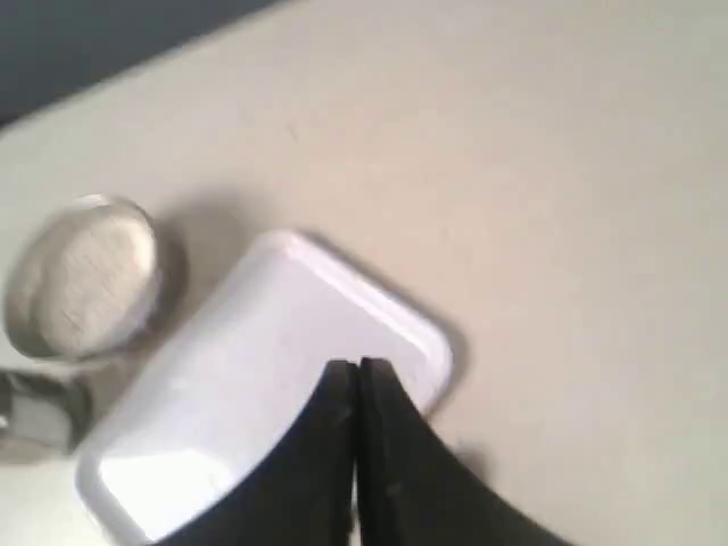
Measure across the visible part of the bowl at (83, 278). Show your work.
Actual size: about 13.6 cm
Opposite edges: (84, 197), (84, 357)
Size in the image = 357 - 197 = 160 px
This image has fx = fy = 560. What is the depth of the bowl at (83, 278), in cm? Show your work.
Depth = focal length * actual size / size in the image = 560 * 13.6 / 160 = 47.6 cm
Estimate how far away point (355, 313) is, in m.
0.424
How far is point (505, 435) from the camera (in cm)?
35.6
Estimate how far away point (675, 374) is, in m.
0.342
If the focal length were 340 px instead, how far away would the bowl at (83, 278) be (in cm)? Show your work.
Depth = focal length * actual size / size in the image = 340 * 13.6 / 160 = 28.9 cm
